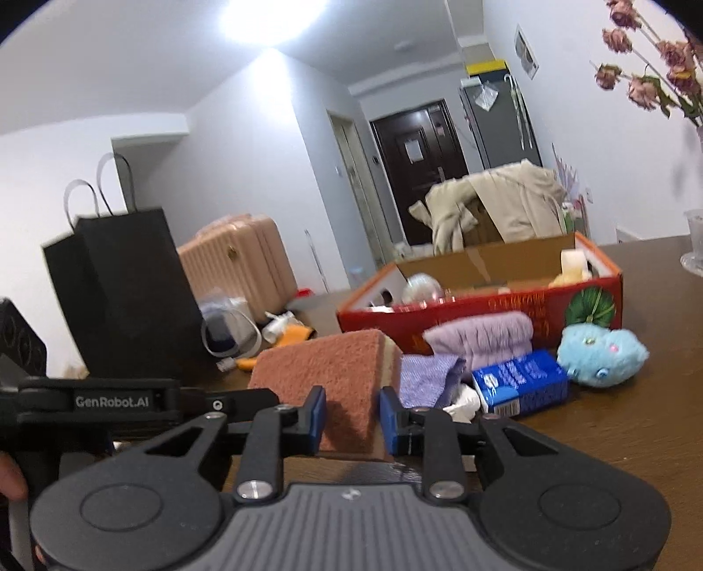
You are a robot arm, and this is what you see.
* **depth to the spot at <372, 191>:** 4.1 m.
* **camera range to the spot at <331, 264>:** 3.0 m.
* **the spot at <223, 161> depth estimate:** 3.0 m.
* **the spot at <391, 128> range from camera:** 4.2 m.
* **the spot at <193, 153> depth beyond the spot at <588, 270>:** 2.7 m.
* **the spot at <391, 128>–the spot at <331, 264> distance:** 2.7 m.
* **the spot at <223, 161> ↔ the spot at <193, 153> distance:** 0.5 m.
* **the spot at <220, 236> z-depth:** 0.6 m.
